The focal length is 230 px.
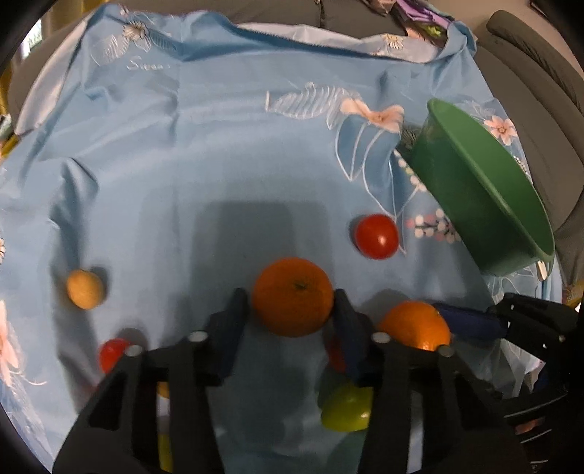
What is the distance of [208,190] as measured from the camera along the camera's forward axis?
0.510 ft

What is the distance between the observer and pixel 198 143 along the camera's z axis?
167mm

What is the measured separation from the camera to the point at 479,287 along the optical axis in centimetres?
12.1

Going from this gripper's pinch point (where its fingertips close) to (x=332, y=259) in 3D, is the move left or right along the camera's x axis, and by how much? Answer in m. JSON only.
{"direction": "right", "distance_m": 0.026}

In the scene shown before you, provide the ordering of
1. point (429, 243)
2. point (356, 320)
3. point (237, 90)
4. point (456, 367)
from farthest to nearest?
point (237, 90) → point (429, 243) → point (356, 320) → point (456, 367)

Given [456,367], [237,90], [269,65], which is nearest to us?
[456,367]

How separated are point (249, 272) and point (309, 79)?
295 millimetres

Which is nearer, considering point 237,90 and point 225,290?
point 225,290

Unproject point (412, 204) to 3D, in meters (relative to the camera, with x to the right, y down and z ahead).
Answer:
(0.093, -0.027, 0.155)

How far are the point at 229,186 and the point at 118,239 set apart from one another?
9.3cm

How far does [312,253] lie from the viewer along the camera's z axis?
14.8 centimetres

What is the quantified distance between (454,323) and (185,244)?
181 millimetres

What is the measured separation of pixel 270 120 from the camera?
0.18 metres

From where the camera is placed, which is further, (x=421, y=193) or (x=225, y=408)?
(x=421, y=193)

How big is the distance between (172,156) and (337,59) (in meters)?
0.41

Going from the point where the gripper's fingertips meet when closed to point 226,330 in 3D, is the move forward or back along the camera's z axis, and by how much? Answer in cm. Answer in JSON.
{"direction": "back", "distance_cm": 4.8}

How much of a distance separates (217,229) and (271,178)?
0.195ft

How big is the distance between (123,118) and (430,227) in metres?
0.28

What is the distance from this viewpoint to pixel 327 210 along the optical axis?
16.6cm

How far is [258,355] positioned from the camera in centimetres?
11.2

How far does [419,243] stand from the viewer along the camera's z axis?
14.9cm

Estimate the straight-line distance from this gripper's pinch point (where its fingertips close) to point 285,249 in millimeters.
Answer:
32

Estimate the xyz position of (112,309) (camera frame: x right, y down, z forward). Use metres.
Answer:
(-0.115, 0.046, 0.103)

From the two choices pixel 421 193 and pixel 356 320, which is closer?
pixel 356 320

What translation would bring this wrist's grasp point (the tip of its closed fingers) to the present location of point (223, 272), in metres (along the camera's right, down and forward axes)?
(-0.042, -0.014, 0.001)

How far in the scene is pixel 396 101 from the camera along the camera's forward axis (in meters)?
0.28

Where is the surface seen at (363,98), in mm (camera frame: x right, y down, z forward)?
(99, -198, 260)
